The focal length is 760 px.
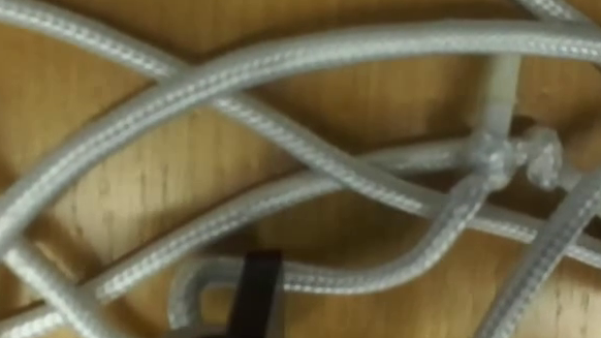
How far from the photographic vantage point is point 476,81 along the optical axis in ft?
0.521

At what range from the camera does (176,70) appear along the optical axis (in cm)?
15.0

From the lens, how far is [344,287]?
16.2cm

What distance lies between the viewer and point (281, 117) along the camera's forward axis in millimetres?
152

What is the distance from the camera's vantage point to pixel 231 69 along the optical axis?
5.64 inches

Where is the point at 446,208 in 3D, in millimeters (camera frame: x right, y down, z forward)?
(31, 8, 156)

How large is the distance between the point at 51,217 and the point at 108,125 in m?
0.031

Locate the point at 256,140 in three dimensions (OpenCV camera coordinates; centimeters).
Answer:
(-0.9, -0.6, 15.9)

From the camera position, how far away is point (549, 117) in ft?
0.528

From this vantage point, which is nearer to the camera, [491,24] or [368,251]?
[491,24]

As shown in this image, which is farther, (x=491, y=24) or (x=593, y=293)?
(x=593, y=293)

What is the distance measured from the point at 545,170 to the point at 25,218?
0.104m

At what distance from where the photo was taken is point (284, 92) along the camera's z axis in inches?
6.21

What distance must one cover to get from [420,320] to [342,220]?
29 millimetres

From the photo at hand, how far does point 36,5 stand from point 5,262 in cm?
5.2

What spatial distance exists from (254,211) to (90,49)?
0.046m

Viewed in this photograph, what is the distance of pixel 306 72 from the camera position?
157mm

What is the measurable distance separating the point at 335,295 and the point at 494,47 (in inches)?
2.48

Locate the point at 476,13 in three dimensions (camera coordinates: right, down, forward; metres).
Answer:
(0.037, -0.032, 0.156)

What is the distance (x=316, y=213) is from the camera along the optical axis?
6.40 inches
